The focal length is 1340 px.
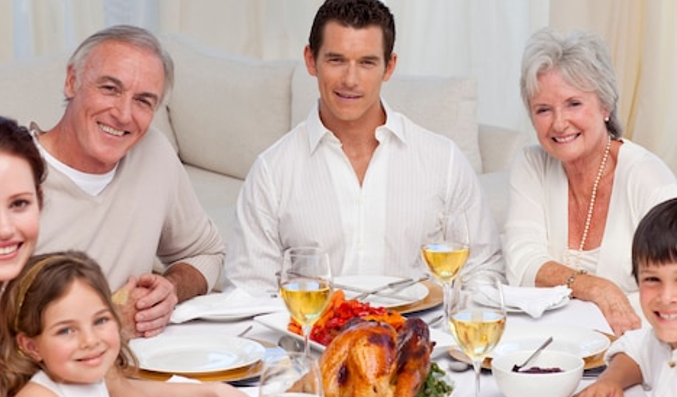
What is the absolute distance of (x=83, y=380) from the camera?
1.74 metres

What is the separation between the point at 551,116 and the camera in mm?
2884

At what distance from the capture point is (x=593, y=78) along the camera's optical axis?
287 cm

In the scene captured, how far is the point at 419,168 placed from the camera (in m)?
3.09

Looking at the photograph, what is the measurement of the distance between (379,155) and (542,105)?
0.40 meters

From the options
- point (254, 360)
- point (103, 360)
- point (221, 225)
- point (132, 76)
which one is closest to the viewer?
point (103, 360)

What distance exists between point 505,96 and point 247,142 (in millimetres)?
1937

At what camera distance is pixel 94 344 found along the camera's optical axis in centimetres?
174

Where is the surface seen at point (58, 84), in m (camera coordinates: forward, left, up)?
(4.88, 1.02, 0.42)

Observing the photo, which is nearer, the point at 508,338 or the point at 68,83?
the point at 508,338

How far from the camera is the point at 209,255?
305 cm

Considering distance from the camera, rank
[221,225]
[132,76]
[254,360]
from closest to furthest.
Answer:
[254,360], [132,76], [221,225]

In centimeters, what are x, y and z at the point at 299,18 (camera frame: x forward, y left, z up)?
(693, 20, 93)

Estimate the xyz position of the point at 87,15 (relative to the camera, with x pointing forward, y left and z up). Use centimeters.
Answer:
(672, 126, 92)

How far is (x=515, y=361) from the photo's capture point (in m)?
2.02

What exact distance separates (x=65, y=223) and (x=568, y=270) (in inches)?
40.9

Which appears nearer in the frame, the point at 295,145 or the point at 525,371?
the point at 525,371

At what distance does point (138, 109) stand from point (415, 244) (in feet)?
2.41

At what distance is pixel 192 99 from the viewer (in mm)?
5152

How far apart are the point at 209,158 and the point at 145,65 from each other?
2426 millimetres

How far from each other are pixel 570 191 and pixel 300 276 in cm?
113

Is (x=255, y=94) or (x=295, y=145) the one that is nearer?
(x=295, y=145)

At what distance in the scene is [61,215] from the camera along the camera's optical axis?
2746mm
